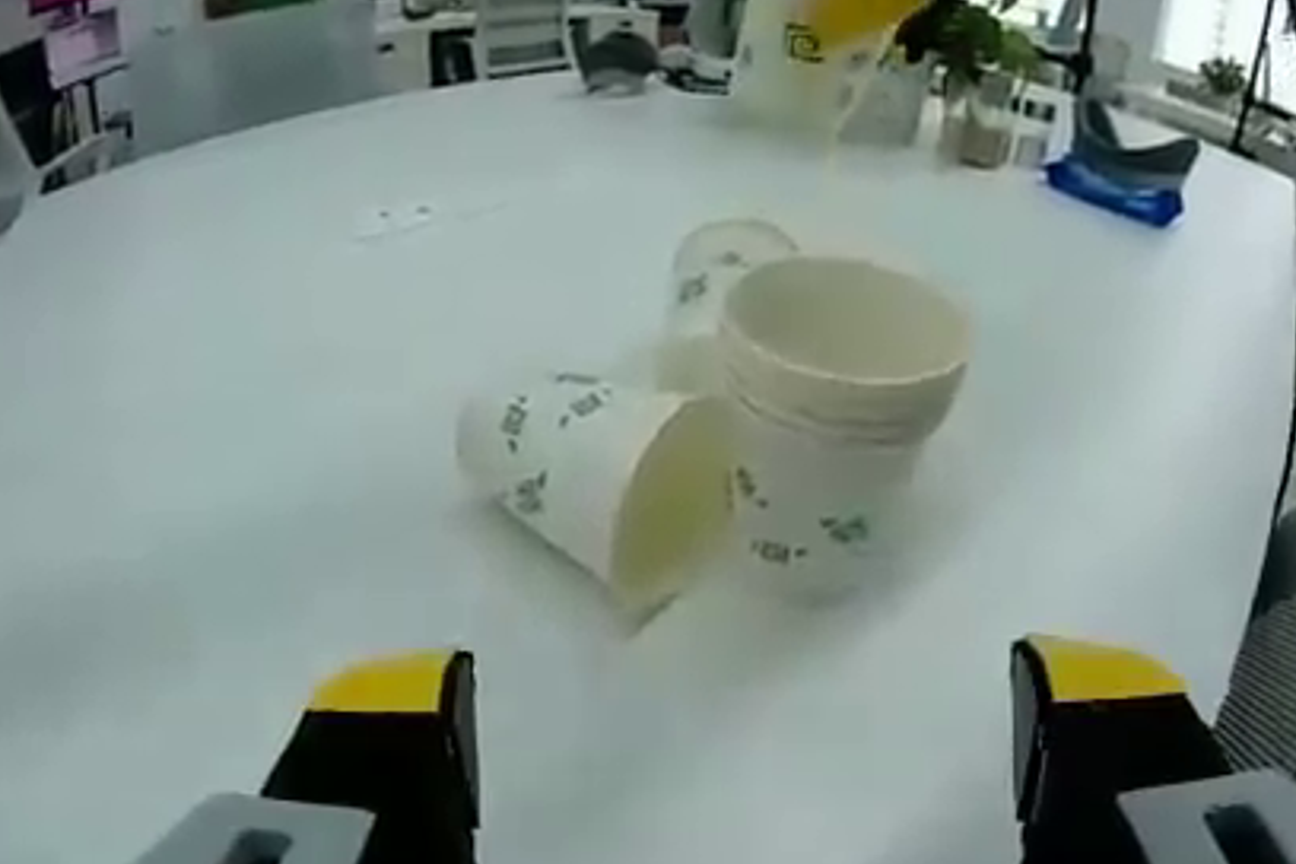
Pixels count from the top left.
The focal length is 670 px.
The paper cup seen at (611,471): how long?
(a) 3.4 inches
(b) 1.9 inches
a
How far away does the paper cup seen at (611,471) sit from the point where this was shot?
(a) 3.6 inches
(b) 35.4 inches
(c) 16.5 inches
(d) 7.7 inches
d
